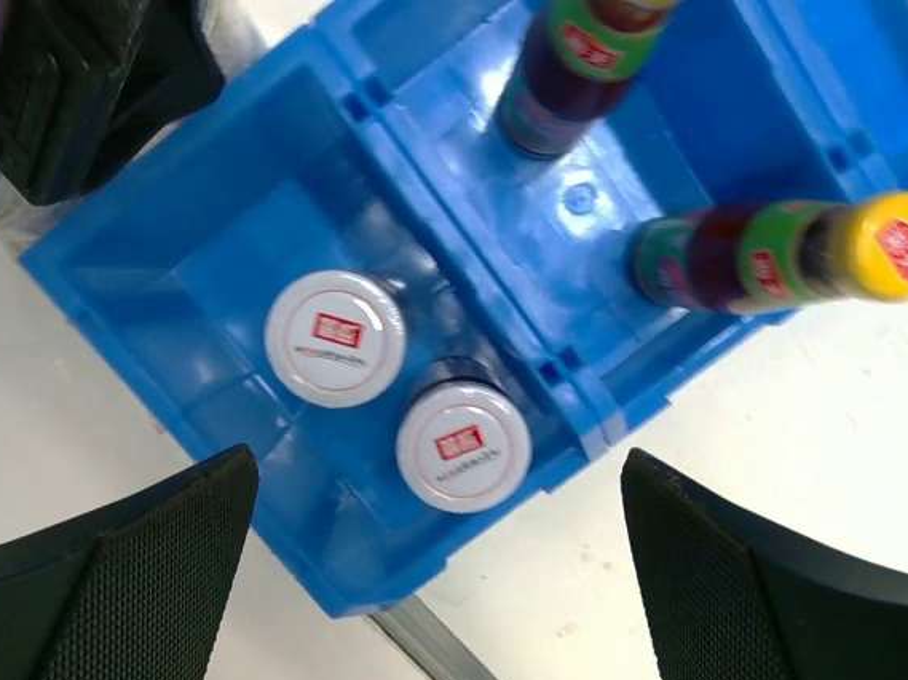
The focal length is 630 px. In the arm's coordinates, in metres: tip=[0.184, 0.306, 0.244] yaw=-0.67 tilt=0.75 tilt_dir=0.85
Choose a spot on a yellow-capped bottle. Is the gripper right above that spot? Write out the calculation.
Yellow-capped bottle: at (773, 256)
Going straight down, the gripper lands at: (437, 385)
Gap right in the picture ≈ 0.123 m
Gap up in the picture ≈ 0.055 m
Picture right, in the arm's axes = (cos(yaw), sin(yaw)) = (cos(-0.67), sin(-0.67)) = (0.784, -0.621)
Picture up, in the arm's axes = (-sin(yaw), cos(yaw)) = (0.621, 0.784)
Move = gap right × picture right + gap up × picture up = 0.123 × (0.784, -0.621) + 0.055 × (0.621, 0.784) = (0.131, -0.033) m
Target = tip + move = (0.184, 0.306) + (0.131, -0.033) = (0.315, 0.273) m
Length of the move = √(0.131² + (-0.033)²) = 0.135 m
Lined up (within 0.02 m)? 0.135 ≥ 0.02, so no
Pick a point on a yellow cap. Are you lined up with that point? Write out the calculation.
Yellow cap: at (897, 238)
Going straight down, the gripper lands at: (437, 385)
Gap right in the picture ≈ 0.138 m
Gap up in the picture ≈ 0.058 m
Picture right, in the arm's axes = (cos(yaw), sin(yaw)) = (cos(-0.67), sin(-0.67)) = (0.784, -0.621)
Picture up, in the arm's axes = (-sin(yaw), cos(yaw)) = (0.621, 0.784)
Move = gap right × picture right + gap up × picture up = 0.138 × (0.784, -0.621) + 0.058 × (0.621, 0.784) = (0.144, -0.040) m
Target = tip + move = (0.184, 0.306) + (0.144, -0.040) = (0.328, 0.266) m
Length of the move = √(0.144² + (-0.040)²) = 0.149 m
Lined up (within 0.02 m)? 0.149 ≥ 0.02, so no
